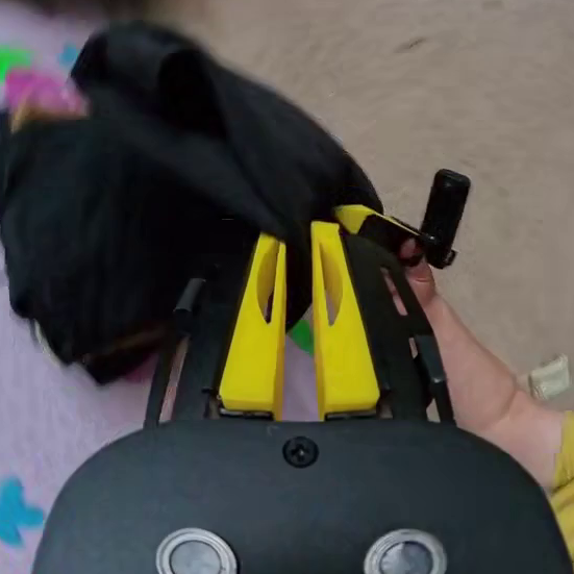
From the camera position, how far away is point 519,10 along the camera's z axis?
0.797 ft

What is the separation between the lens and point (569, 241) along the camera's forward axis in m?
0.376

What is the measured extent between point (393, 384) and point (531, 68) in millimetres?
578

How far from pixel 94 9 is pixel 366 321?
126.6cm

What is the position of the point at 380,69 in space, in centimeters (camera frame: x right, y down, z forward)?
(16.5, -38.3, 41.0)

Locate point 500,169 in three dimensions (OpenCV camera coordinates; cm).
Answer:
(36.6, -18.6, 39.0)

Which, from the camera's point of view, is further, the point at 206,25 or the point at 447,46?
the point at 206,25

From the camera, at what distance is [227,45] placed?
517 millimetres

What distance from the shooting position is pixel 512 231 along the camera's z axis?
0.422 meters

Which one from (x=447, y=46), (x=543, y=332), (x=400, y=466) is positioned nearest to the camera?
(x=400, y=466)

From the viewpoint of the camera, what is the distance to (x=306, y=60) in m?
0.461

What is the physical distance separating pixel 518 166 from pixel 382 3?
1.286 feet

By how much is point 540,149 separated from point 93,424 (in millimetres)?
931

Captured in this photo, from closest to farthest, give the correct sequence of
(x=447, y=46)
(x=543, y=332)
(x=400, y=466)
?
(x=400, y=466) → (x=447, y=46) → (x=543, y=332)

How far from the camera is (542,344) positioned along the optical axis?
18.51 inches

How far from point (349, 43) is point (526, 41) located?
33.3 centimetres

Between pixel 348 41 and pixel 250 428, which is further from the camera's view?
pixel 348 41

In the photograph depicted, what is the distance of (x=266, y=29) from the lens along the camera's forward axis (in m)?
0.466

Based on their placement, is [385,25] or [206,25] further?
[206,25]

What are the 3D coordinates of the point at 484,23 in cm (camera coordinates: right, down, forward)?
(33.7, -43.2, 28.7)

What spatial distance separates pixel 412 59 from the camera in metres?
0.378

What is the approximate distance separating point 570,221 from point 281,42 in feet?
2.207

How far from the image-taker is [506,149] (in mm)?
371
